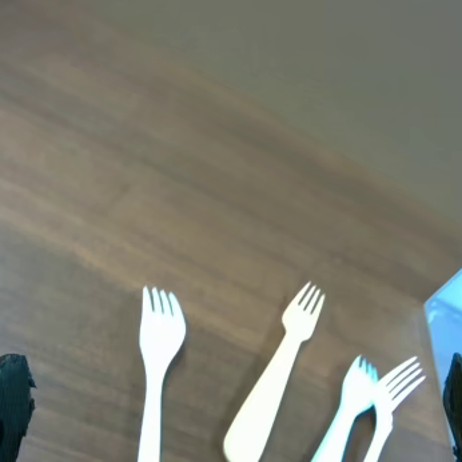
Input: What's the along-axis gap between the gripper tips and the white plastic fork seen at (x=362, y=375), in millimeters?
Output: 162
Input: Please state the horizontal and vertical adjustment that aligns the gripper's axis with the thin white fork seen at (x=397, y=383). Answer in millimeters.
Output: right 119 and down 180
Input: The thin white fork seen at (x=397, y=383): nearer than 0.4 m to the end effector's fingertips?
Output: yes
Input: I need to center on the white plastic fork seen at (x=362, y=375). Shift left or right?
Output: right
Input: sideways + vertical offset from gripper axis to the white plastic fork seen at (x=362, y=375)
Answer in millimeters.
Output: right 90 and down 166
